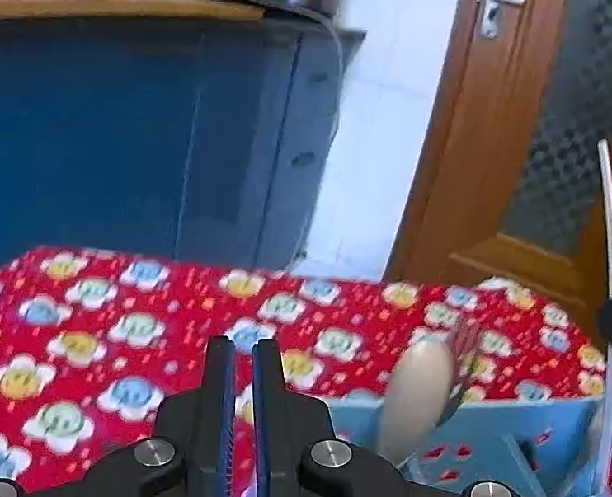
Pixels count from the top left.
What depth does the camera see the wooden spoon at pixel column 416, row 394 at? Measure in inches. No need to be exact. About 8 in
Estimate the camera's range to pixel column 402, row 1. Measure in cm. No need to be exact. About 136 cm
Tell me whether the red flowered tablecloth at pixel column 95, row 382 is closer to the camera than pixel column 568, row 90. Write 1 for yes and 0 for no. 1
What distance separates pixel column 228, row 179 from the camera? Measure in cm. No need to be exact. About 107 cm
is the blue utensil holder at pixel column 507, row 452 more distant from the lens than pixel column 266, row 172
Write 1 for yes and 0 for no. 0
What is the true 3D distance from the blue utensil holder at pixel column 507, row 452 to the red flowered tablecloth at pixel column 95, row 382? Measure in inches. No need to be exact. About 10 in
